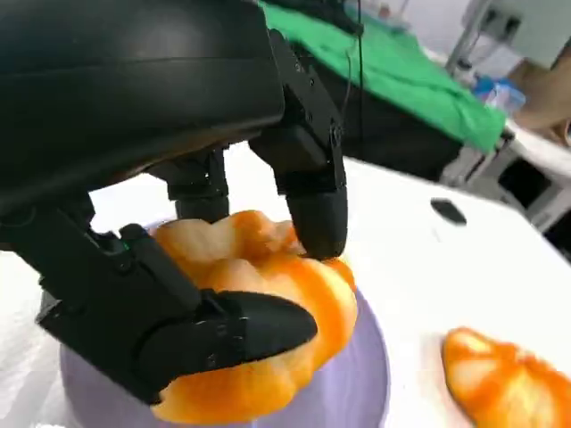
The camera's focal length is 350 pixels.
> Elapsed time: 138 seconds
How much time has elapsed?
138 seconds have elapsed.
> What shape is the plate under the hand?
The plate looks round.
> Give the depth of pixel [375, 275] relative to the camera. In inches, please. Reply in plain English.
Roughly 13.7 in from the viewpoint.
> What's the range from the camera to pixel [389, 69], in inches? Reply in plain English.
That's 28.0 in.
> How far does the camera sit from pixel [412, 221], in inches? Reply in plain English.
The depth is 18.2 in.
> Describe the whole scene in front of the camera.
A black robotic hand is gripping a puffy orange and cream bread-like item over a light purple plate on a white table. A similar item lies on the table to the right. In the blurry background there is a green cloth and some equipment.
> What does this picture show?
It shows a black robotic hand holding an orange and cream bread-like item over a purple plate.
